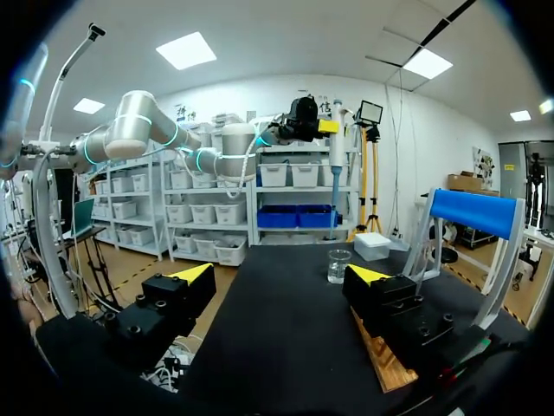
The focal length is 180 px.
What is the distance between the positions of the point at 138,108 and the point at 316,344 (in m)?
0.668

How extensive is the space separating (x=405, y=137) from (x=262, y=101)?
2.252m

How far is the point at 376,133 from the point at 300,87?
1281 mm

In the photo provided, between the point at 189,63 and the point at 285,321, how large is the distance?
269.9 cm

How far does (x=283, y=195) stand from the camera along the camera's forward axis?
8.002 feet

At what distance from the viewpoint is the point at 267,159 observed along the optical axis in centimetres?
230.4

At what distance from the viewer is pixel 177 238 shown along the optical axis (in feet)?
6.864

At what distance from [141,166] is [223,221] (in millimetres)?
1886

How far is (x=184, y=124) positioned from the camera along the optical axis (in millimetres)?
2356

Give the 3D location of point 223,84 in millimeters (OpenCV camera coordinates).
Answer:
(-878, -1813, 2299)

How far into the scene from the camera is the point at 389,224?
2394 mm

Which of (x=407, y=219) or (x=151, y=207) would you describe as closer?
(x=151, y=207)

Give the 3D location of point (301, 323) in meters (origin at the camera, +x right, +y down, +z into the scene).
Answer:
(0.043, 0.249, 0.314)

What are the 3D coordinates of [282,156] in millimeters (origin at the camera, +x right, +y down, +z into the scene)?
(25, -584, 2288)

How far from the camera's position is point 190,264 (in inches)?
79.83

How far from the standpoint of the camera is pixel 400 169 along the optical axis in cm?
230.8

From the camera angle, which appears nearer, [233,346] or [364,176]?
[233,346]

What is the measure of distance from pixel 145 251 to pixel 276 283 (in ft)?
8.525

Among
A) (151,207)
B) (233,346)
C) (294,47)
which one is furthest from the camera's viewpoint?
(151,207)

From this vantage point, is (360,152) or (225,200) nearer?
(360,152)

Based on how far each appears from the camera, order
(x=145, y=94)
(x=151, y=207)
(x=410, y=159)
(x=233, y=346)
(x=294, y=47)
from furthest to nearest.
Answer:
(x=410, y=159) → (x=151, y=207) → (x=294, y=47) → (x=145, y=94) → (x=233, y=346)

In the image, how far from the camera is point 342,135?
33.2 cm

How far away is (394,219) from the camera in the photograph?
2379 millimetres
